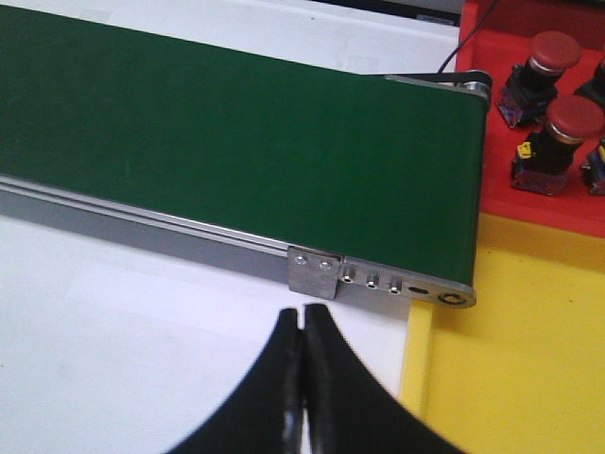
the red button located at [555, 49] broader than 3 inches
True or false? False.
